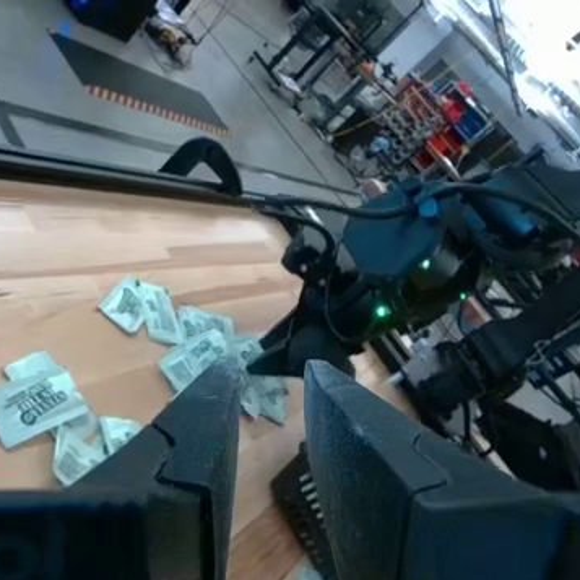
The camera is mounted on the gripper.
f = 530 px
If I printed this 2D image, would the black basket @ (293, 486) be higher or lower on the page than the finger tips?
lower
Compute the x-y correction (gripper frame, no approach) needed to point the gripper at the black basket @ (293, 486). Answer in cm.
right: 3.9 and down: 22.3
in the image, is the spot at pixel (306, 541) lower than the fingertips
yes
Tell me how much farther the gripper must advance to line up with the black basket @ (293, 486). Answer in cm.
23.8
